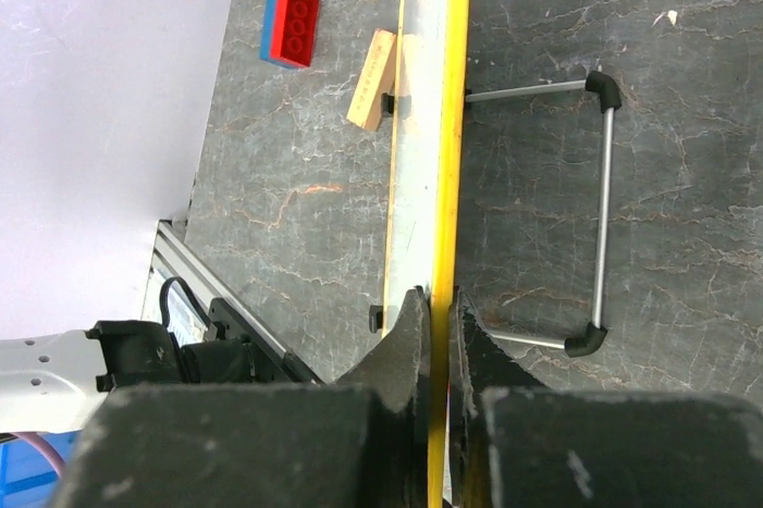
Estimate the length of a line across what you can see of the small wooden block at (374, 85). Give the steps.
Physical size ~ 7.4 cm
Endpoints: (361, 127), (392, 33)
Apparent size = sqrt((392 - 361)**2 + (127 - 33)**2) = 99 px
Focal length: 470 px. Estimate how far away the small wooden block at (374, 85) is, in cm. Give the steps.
Distance from the camera = focal length * physical size / apparent size = 470 * 7.4 / 99 = 35.1 cm
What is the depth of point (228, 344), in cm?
46.7
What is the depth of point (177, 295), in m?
0.612
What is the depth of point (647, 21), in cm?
24.9
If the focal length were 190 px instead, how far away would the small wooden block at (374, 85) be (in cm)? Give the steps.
Distance from the camera = focal length * physical size / apparent size = 190 * 7.4 / 99 = 14.2 cm
